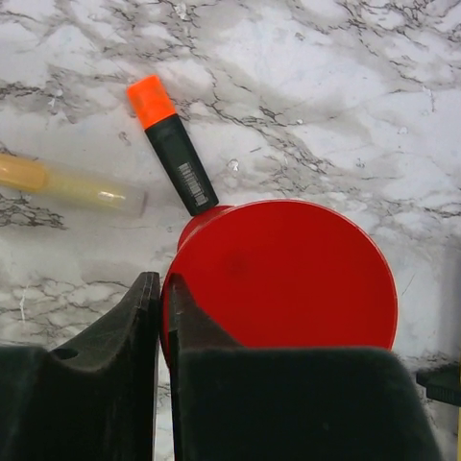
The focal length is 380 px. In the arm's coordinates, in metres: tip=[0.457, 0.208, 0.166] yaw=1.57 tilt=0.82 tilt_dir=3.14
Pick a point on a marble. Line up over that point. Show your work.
Marble: pixel (340, 105)
Going straight down, the gripper lands at: (171, 249)
Error right in the image ≈ 0.130 m
Error up in the image ≈ 0.109 m
Image right, in the arm's axes = (cos(yaw), sin(yaw)) = (cos(1.57), sin(1.57)) = (0.001, 1.000)
Image up, in the arm's axes = (-sin(yaw), cos(yaw)) = (-1.000, 0.001)
Move = error right * image right + error up * image up = 0.130 * (0.001, 1.000) + 0.109 * (-1.000, 0.001) = (-0.109, 0.130) m
Target = tip + move = (0.457, 0.208) + (-0.109, 0.130) = (0.348, 0.338) m
Distance to move = sqrt((-0.109)^2 + 0.130^2) = 0.170 m
Lined up before moving (within 0.02 m)? 0.170 >= 0.02, so no
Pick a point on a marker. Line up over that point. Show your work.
Marker: pixel (157, 112)
Going straight down, the gripper lands at: (171, 249)
Error right in the image ≈ -0.009 m
Error up in the image ≈ 0.101 m
Image right, in the arm's axes = (cos(yaw), sin(yaw)) = (cos(1.57), sin(1.57)) = (0.001, 1.000)
Image up, in the arm's axes = (-sin(yaw), cos(yaw)) = (-1.000, 0.001)
Move = error right * image right + error up * image up = -0.009 * (0.001, 1.000) + 0.101 * (-1.000, 0.001) = (-0.101, -0.009) m
Target = tip + move = (0.457, 0.208) + (-0.101, -0.009) = (0.356, 0.199) m
Distance to move = sqrt((-0.101)^2 + (-0.009)^2) = 0.101 m
Lined up before moving (within 0.02 m)? 0.101 >= 0.02, so no
